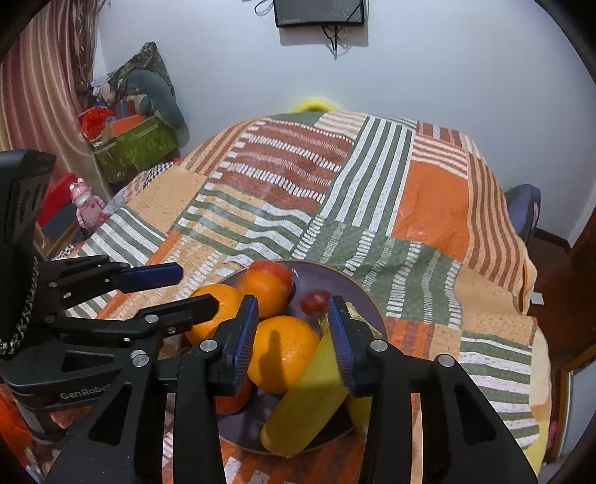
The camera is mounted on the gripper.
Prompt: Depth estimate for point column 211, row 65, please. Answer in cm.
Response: Point column 211, row 65 sits about 94.0 cm away.

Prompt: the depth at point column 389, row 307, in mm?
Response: The depth is 218 mm.

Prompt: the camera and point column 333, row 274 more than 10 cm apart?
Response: Yes.

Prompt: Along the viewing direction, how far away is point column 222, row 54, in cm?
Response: 88.1 cm from the camera.

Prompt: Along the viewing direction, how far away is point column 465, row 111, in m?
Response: Its depth is about 0.727 m.

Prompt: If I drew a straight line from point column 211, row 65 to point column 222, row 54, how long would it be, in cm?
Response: Around 9.9 cm.

